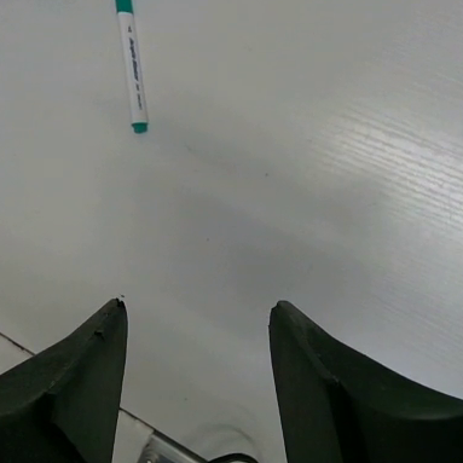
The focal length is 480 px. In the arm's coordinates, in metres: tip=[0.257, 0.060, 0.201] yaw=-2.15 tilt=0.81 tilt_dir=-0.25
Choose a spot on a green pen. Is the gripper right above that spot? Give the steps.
Green pen: at (123, 6)
Where the gripper would land: (296, 242)
Offset right in the picture ~ -0.134 m
Offset up in the picture ~ 0.183 m
Picture right, in the arm's axes = (cos(yaw), sin(yaw)) = (cos(-2.15), sin(-2.15)) = (-0.547, -0.837)
Picture up, in the arm's axes = (-sin(yaw), cos(yaw)) = (0.837, -0.547)
Move = offset right * picture right + offset up * picture up = -0.134 * (-0.547, -0.837) + 0.183 * (0.837, -0.547) = (0.226, 0.012) m
New position = tip + move = (0.257, 0.060) + (0.226, 0.012) = (0.483, 0.072) m
Length of the move = sqrt(0.226**2 + 0.012**2) = 0.226 m
Lined up (within 0.02 m)? 0.226 >= 0.02, so no
